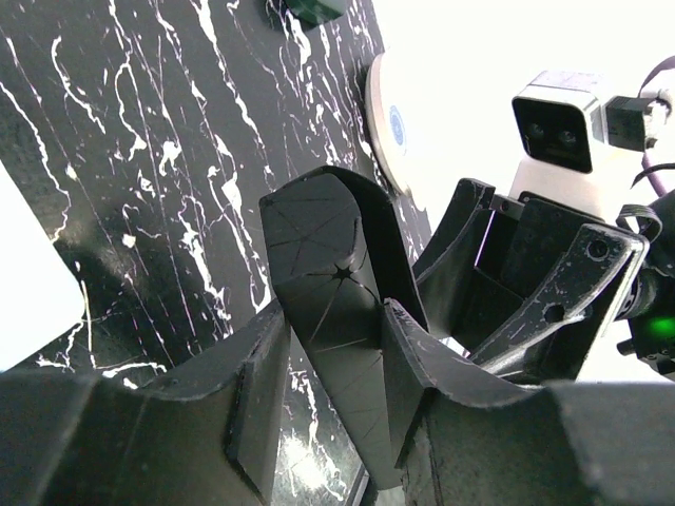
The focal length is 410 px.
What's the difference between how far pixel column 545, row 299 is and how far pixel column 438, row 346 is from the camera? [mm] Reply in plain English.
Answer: About 81 mm.
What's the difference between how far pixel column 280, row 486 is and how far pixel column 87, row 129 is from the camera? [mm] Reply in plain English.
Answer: About 81 mm.
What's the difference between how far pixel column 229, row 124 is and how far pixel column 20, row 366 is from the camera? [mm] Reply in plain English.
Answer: About 118 mm.
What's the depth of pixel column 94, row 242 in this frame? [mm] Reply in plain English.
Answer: About 173 mm.
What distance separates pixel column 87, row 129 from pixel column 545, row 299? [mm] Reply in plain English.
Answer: 214 mm
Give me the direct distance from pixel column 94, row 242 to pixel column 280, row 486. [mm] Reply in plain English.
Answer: About 185 mm, straight-line.
